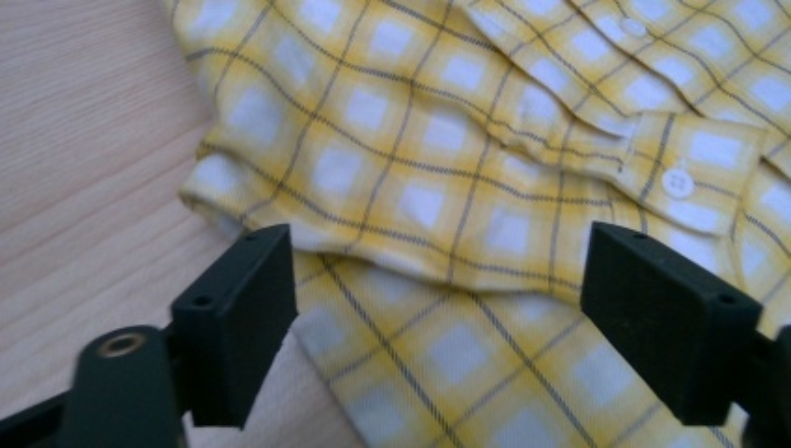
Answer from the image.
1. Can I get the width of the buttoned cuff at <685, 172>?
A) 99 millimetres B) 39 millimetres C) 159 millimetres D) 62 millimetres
B) 39 millimetres
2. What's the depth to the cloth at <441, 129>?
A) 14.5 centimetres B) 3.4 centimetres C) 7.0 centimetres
A) 14.5 centimetres
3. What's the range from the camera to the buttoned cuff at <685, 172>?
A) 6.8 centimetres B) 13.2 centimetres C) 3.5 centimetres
B) 13.2 centimetres
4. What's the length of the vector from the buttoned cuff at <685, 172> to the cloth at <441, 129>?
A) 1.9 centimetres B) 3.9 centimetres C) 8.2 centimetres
C) 8.2 centimetres
